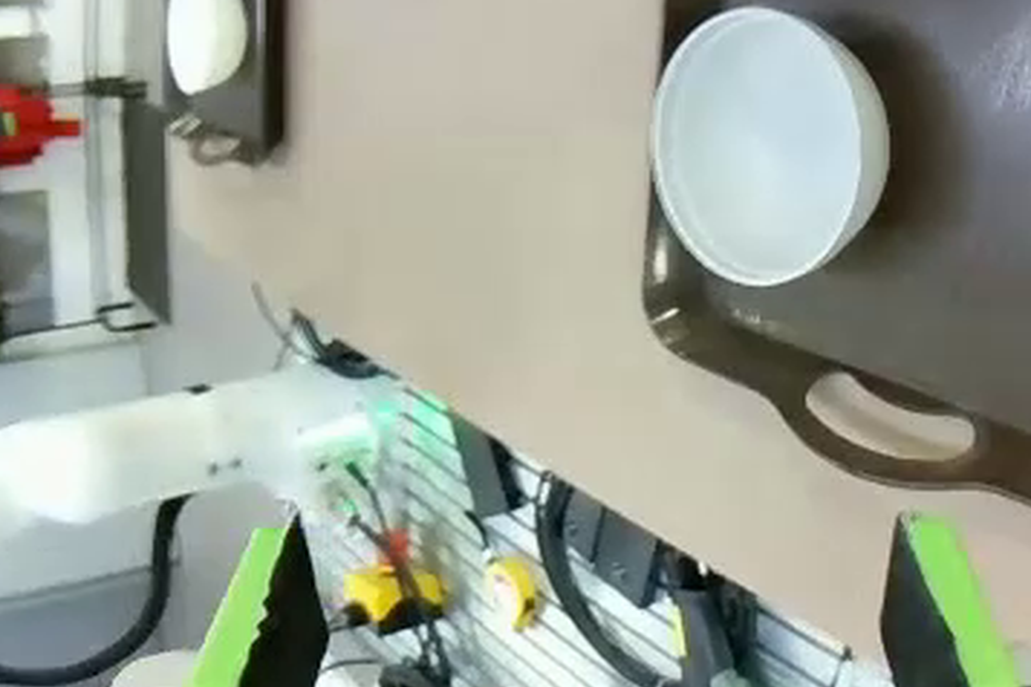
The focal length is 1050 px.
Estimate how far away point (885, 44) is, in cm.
42.3
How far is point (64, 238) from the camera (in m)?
4.289
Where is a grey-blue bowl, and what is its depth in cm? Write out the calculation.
Location: (769, 148)
Edge pixels: (769, 10), (769, 287)
Apparent size = 287 - 10 = 277 px
Real size ≈ 11.2 cm
Distance = focal length * real size / apparent size = 1050 * 11.2 / 277 = 42.5 cm
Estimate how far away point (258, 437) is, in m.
1.074
